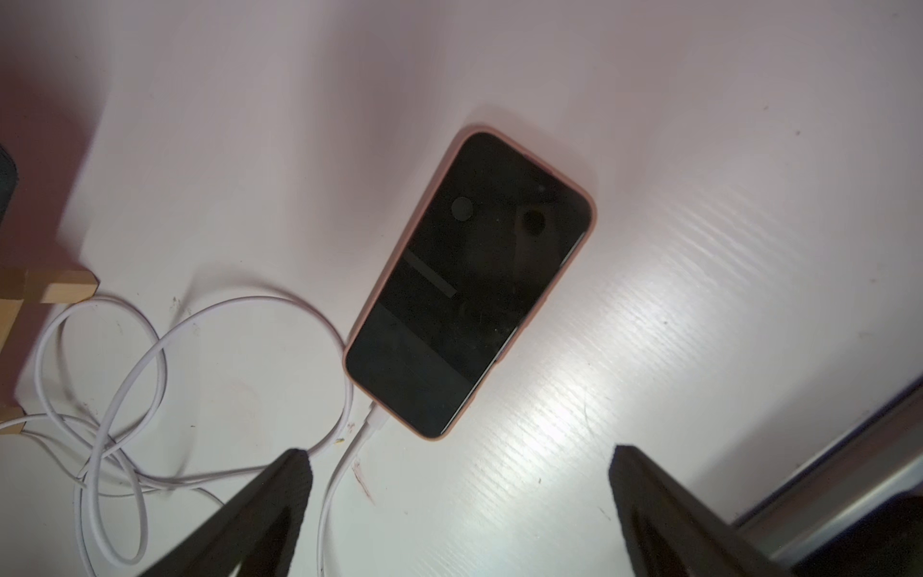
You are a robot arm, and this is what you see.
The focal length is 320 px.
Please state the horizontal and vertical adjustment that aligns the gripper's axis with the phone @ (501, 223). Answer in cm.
2.1 cm right, 4.2 cm up

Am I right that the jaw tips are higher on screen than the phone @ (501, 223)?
no

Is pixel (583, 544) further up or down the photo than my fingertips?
down

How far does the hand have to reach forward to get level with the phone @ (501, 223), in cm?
9.3 cm

